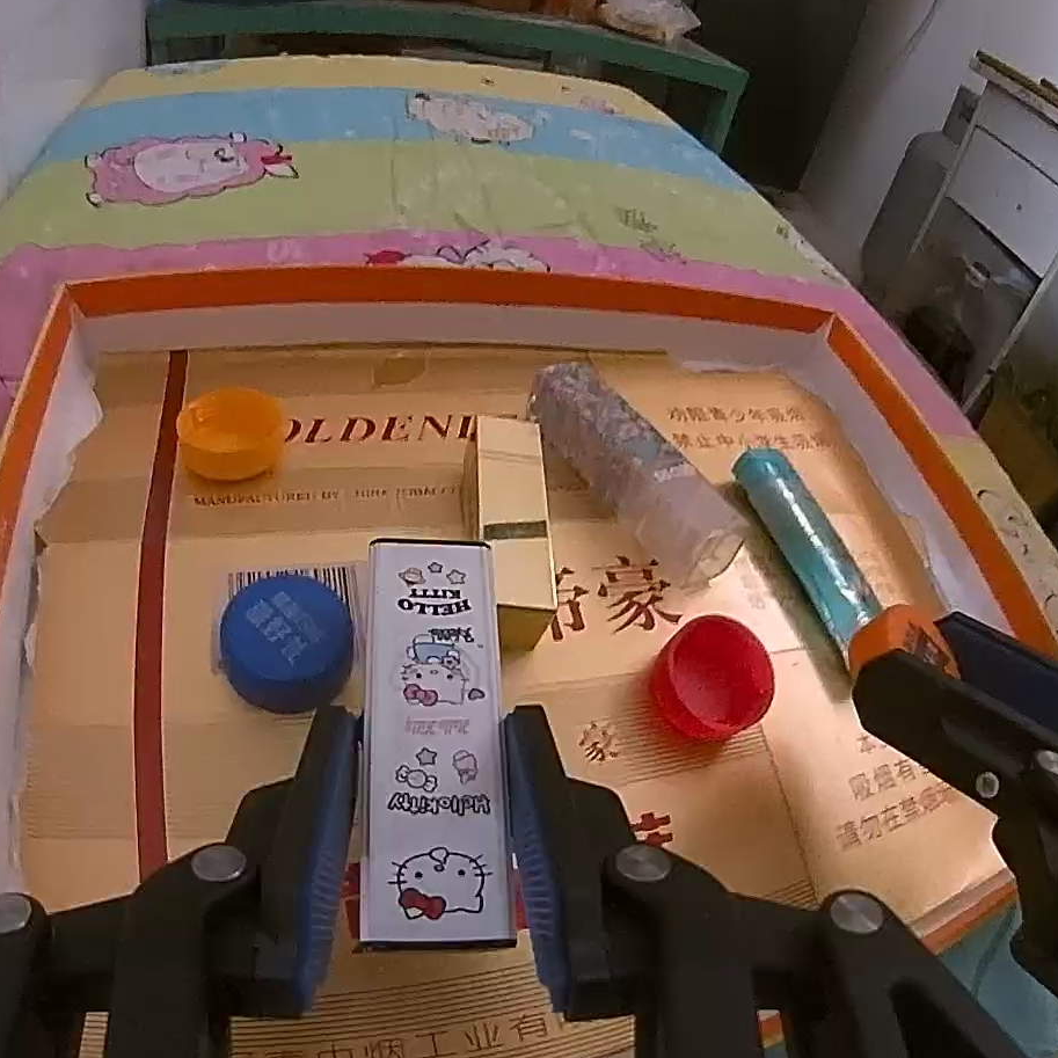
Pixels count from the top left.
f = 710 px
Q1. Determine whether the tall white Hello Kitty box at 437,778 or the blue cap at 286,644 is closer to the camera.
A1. tall white Hello Kitty box

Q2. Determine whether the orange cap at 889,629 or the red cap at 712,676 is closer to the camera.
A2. orange cap

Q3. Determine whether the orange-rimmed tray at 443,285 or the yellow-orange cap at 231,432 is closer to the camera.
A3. yellow-orange cap

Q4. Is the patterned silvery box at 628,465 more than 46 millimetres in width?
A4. No

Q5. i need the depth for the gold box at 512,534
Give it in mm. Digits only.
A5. 168

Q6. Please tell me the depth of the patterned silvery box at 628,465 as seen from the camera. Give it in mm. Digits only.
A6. 191

